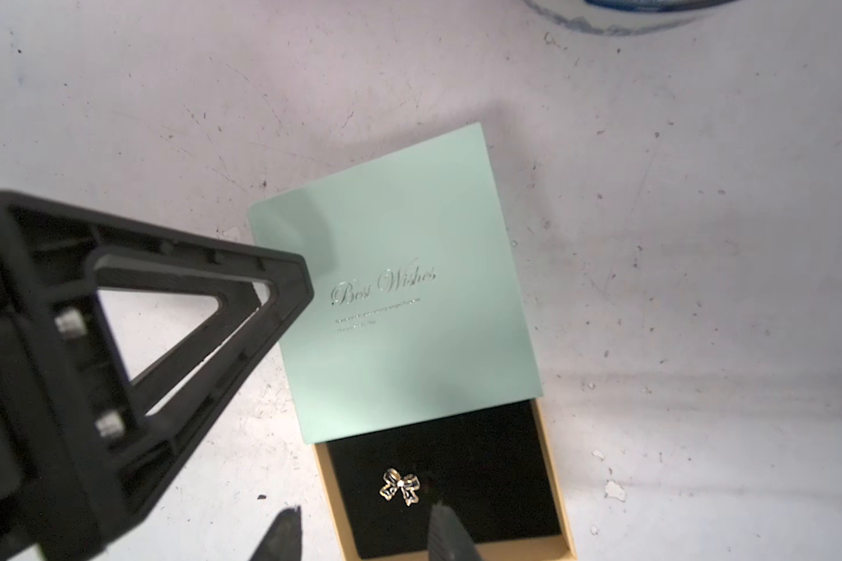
claw alignment to the box at (515, 552): 6.0 centimetres to the right and 7.1 centimetres down.
Euclidean distance to the bow-shaped earring at (407, 482) from fingertips: 8.6 centimetres.
axial distance tip to the box at (515, 552): 4.1 centimetres.
